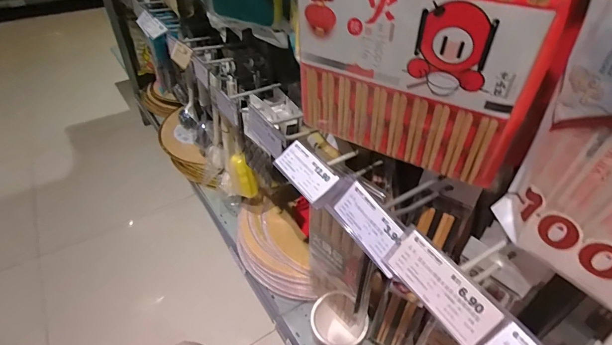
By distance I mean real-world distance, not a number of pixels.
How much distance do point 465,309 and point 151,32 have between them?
88.7cm

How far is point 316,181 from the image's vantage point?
1.298 feet

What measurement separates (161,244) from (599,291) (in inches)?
54.85

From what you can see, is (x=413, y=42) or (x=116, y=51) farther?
(x=116, y=51)

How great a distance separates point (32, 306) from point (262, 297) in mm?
826

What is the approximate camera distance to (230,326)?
5.176 ft

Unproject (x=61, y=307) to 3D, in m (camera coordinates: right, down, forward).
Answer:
(-0.823, 0.455, 1.181)

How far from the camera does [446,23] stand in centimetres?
27.4

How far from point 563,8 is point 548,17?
0.01 m

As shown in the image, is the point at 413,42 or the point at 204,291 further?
the point at 204,291

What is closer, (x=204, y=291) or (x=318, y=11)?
(x=318, y=11)

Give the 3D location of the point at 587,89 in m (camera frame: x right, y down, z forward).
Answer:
(0.177, -0.052, 0.220)

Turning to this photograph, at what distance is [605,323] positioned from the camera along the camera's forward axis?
436 mm

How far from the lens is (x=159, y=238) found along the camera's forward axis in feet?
4.56

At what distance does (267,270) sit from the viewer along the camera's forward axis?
33.11 inches

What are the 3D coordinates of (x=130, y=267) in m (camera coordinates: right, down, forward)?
(-0.662, 0.359, 1.319)

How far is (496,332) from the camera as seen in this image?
253mm

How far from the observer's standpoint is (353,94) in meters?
0.37

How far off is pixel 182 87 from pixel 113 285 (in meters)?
0.79

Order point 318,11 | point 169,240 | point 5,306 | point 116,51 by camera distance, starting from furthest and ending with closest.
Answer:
point 116,51
point 169,240
point 5,306
point 318,11

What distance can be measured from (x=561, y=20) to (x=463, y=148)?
5.02 inches

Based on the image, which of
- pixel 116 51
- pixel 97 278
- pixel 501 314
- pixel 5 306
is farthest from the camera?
pixel 116 51

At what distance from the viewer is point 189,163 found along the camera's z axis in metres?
1.11
